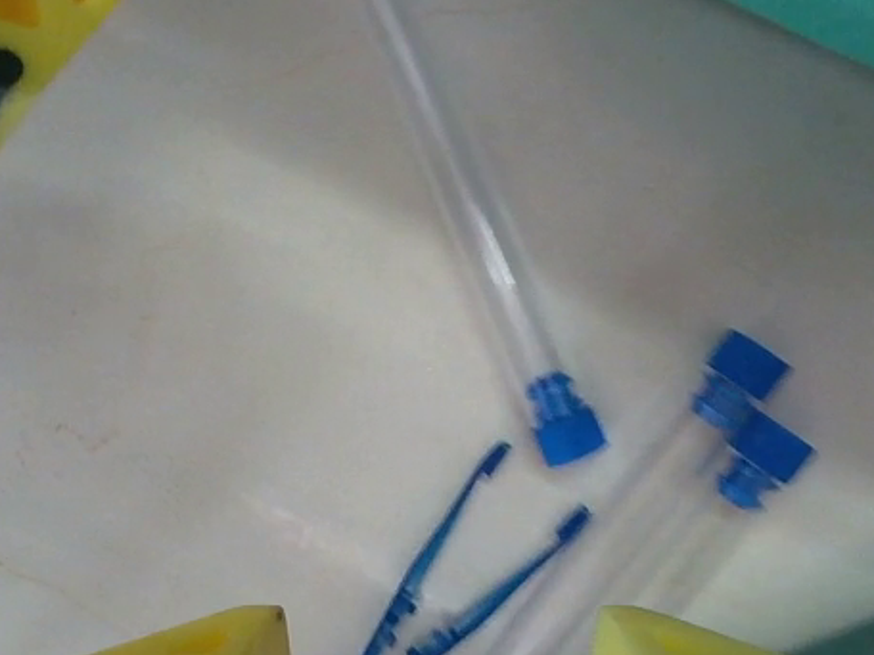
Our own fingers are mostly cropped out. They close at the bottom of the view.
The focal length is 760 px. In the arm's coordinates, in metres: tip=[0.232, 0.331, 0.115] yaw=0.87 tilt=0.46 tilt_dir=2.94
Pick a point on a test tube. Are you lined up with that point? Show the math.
Test tube: pixel (564, 424)
Where the gripper would land: (530, 484)
Offset right in the picture: about 0.008 m
Offset up in the picture: about 0.016 m
Picture right, in the arm's axes = (cos(yaw), sin(yaw)) = (cos(0.87), sin(0.87)) = (0.645, 0.764)
Picture up, in the arm's axes = (-sin(yaw), cos(yaw)) = (-0.764, 0.645)
Move = offset right * picture right + offset up * picture up = 0.008 * (0.645, 0.764) + 0.016 * (-0.764, 0.645) = (-0.007, 0.016) m
New position = tip + move = (0.232, 0.331) + (-0.007, 0.016) = (0.225, 0.347) m
Distance to move = sqrt((-0.007)^2 + 0.016^2) = 0.017 m
Lined up (within 0.02 m)? 0.017 < 0.02, so yes
